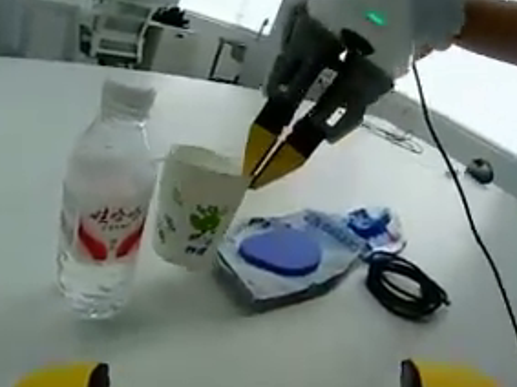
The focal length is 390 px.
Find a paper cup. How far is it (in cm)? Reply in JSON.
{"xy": [201, 183], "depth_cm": 26.2}
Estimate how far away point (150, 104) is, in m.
0.21
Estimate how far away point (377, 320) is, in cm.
38.7
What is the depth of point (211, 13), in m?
4.00
